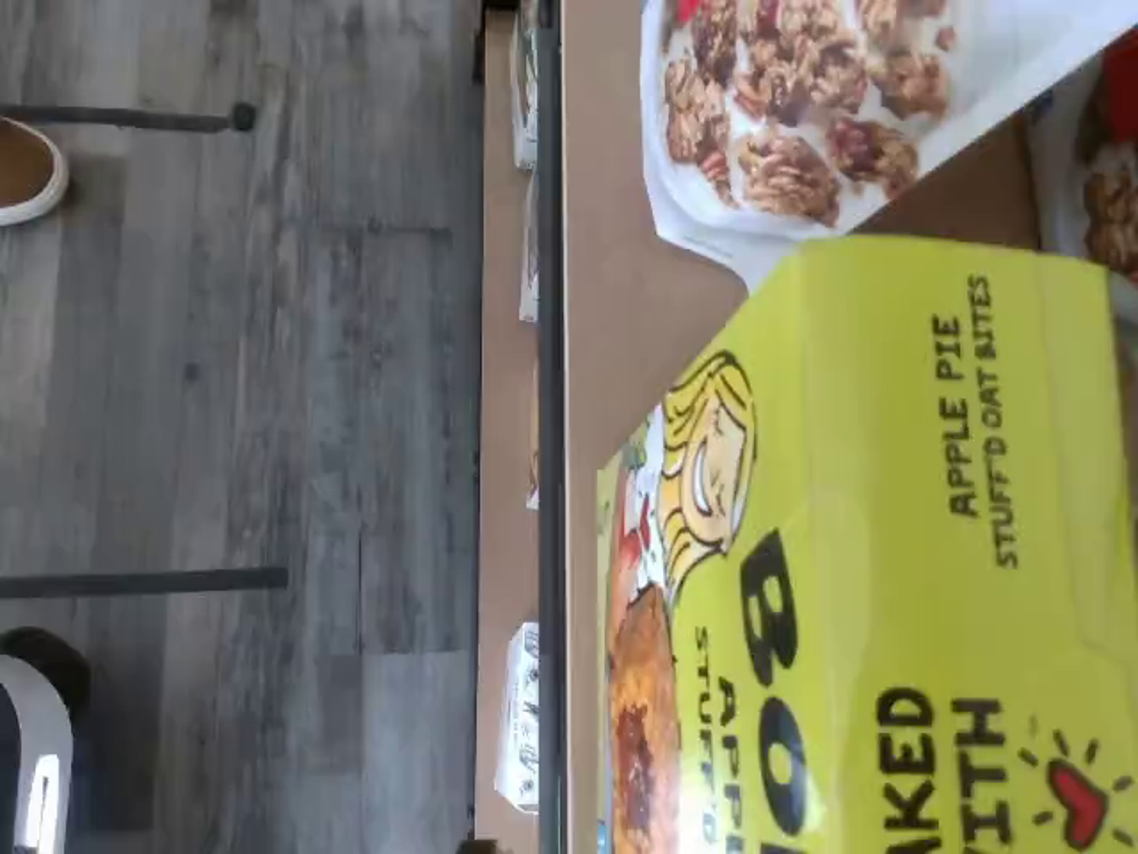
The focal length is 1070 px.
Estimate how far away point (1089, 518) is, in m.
0.145
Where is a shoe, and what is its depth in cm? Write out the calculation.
Location: (32, 168)
Endpoints: (34, 130), (34, 217)
Apparent span = 217 - 130 = 87 px
Real span: about 8.3 cm
Distance = focal length * real span / apparent span = 1070 * 8.3 / 87 = 102.1 cm
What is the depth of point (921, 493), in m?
0.142
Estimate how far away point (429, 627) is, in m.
0.998
